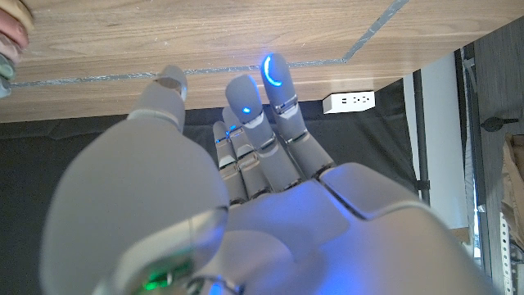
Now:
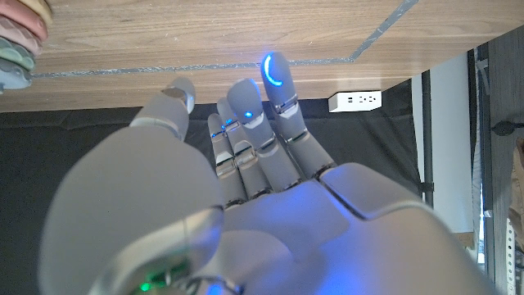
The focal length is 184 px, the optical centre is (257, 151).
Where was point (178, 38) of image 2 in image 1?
[168, 42]
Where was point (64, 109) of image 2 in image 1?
[52, 118]
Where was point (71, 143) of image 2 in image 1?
[60, 154]
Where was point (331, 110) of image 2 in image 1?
[325, 111]
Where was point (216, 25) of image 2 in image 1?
[207, 28]
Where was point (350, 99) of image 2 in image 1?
[343, 100]
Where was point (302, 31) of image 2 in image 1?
[294, 33]
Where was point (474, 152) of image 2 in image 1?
[465, 148]
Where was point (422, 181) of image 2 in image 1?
[418, 179]
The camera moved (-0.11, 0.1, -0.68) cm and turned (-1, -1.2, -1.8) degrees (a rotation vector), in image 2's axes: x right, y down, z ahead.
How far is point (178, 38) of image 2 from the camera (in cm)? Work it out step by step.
Match in image 1: (168, 42)
Lens distortion: small, but non-square pixels can throw off triangulation
Depth by eye ≈ 27.3 cm
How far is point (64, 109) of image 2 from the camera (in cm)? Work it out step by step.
Match in image 1: (52, 118)
Lens distortion: small
With the camera's turn undone = (52, 118) rotated by (1, 1.2, 1.8) degrees = (61, 109)
Shift in x = 61 − 64 = -3 px, too small to triangulate
Depth by eye ≈ 58.1 cm
